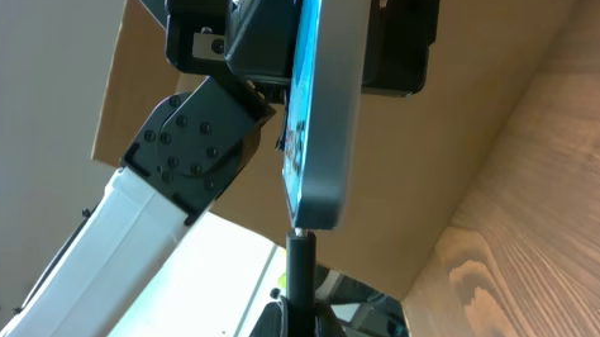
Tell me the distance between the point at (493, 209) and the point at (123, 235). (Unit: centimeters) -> 59.2 cm.
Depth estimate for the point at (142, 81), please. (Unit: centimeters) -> 79.1 cm.
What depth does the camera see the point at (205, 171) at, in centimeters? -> 24.0 cm.
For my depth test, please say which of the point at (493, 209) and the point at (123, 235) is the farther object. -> The point at (493, 209).
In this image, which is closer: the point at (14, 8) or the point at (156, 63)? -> The point at (156, 63).
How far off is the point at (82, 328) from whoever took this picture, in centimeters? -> 27.2 cm.
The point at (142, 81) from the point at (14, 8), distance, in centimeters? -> 212.6 cm.
